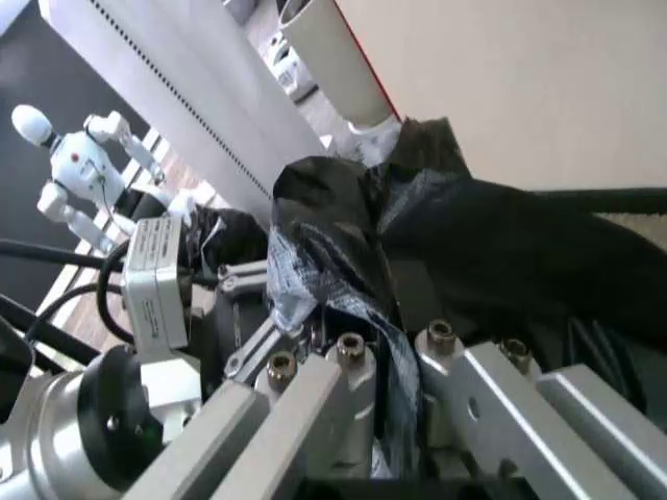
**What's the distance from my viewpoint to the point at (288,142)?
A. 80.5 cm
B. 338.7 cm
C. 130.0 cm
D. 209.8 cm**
C

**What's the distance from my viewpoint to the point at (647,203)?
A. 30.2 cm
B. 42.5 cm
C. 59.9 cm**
C

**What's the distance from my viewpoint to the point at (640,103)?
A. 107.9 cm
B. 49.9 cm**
B

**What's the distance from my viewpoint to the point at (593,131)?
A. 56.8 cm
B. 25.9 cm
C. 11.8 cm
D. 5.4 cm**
A

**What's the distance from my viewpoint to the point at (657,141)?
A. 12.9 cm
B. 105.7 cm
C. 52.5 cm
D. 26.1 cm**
C

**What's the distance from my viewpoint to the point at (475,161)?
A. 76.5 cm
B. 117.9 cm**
A

